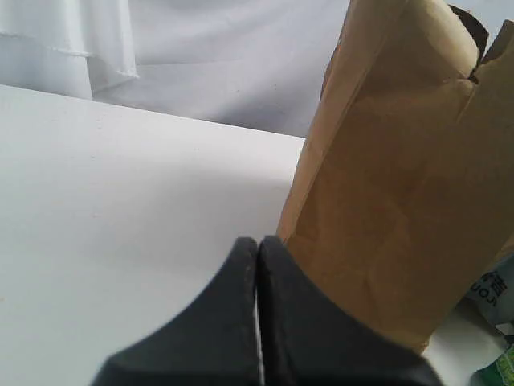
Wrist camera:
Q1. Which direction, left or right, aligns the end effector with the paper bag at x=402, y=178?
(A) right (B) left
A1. (A)

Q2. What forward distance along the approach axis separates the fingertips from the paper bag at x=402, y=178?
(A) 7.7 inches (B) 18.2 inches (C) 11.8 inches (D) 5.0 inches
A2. (D)

